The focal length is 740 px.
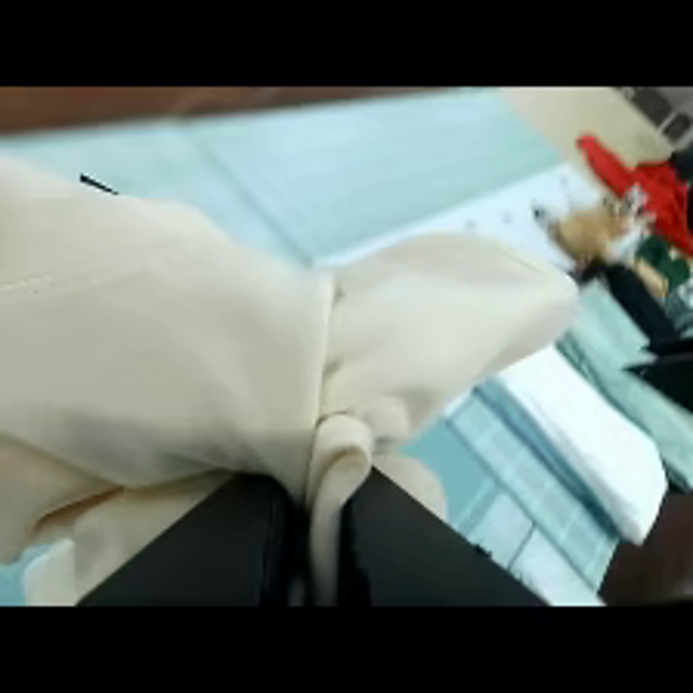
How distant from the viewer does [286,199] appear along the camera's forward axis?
0.94 meters

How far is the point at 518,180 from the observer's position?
143.0 centimetres

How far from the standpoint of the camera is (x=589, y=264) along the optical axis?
1.39m

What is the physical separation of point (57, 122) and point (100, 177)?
76 mm

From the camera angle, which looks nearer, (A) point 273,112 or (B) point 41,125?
(B) point 41,125

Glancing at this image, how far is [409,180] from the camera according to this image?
1.17 m

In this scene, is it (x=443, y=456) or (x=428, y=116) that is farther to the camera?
(x=428, y=116)

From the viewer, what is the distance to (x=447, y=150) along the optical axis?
1.32m

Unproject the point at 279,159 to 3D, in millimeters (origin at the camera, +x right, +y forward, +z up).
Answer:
(-57, 990, 266)

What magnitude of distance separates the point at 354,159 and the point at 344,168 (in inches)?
1.63

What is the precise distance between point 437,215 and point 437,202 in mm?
34

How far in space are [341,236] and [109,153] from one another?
1.018 feet

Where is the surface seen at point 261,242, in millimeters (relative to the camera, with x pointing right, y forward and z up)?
(-72, 862, 134)

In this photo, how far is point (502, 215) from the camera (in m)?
1.30

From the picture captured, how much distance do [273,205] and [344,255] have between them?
109 millimetres

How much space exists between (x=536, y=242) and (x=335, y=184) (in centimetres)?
45.9

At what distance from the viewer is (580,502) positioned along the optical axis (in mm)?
955

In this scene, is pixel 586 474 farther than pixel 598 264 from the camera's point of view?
No

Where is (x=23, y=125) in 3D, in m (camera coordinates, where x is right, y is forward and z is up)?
(-0.301, 0.747, 0.235)

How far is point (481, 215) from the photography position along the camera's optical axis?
4.090 ft

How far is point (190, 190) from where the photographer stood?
2.771ft
